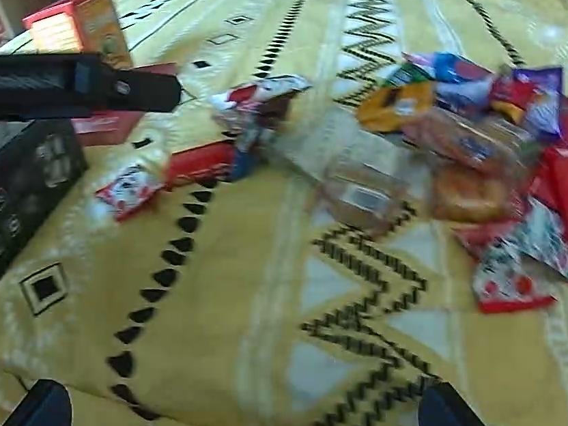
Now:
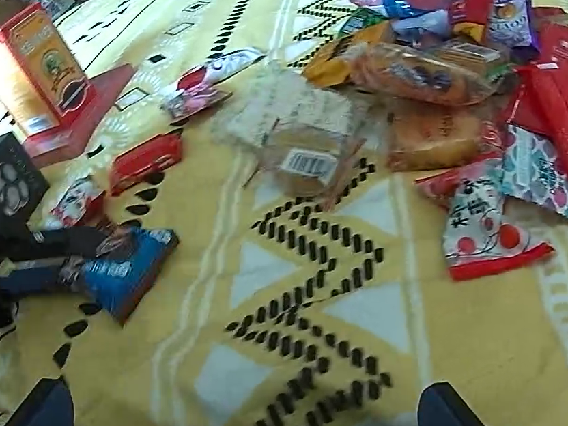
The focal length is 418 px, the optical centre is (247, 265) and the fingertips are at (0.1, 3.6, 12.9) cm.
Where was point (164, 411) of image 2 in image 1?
[250, 391]
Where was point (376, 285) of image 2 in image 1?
[421, 308]
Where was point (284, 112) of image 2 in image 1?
[340, 148]
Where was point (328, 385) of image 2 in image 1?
[401, 378]
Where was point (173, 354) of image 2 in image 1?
[258, 344]
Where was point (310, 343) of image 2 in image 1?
[380, 345]
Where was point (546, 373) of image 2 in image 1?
[548, 391]
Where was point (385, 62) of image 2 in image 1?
[444, 127]
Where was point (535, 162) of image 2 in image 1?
[547, 230]
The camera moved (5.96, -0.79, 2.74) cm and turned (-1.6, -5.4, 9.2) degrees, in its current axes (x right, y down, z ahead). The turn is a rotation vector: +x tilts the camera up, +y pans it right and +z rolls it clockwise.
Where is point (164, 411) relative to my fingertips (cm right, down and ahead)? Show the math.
Match in image 1: (250, 391)
Lens distortion: small
With the camera's turn undone = (250, 391) rotated by (1.6, 5.4, -9.2) degrees = (308, 374)
Shift in x = 308 - 164 = 144 px
Pixels from centre = 308 - 247 = 61 px
Depth = (focal length * move right - pixels from centre * move ahead) / shift = (418 * 5.96 - 61 * 2.74) / 144 = (2491.28 - 167.14) / 144 = 2324.14 / 144 = 16.1 cm
Right of the camera: about -3.4 cm
Down from the camera: about 6.0 cm
From the fingertips = (right, down, depth) - fingertips = (-3.4, 6.0, 16.1) - (0.1, 3.6, 12.9) = (-3.5, 2.4, 3.2) cm
Between the fingers? no
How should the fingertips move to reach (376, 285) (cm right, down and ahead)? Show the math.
Match in image 1: (421, 308)
Lens distortion: too large to triangulate
Estimated depth: about 17.2 cm
Right of the camera: about 5.5 cm
Down from the camera: about 0.8 cm
From the fingertips = (right, down, depth) - fingertips = (5.5, 0.8, 17.2) - (0.1, 3.6, 12.9) = (5.4, -2.8, 4.3) cm
Between the fingers? no
